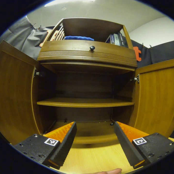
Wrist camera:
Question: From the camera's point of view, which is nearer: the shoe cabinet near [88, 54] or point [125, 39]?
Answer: The shoe cabinet near [88, 54].

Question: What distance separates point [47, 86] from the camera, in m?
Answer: 0.458 metres.

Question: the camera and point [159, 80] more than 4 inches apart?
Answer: Yes.

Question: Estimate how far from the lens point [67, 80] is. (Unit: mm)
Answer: 663 millimetres.

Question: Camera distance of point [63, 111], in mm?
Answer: 670 millimetres.

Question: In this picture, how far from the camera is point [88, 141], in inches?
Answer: 14.3 inches.

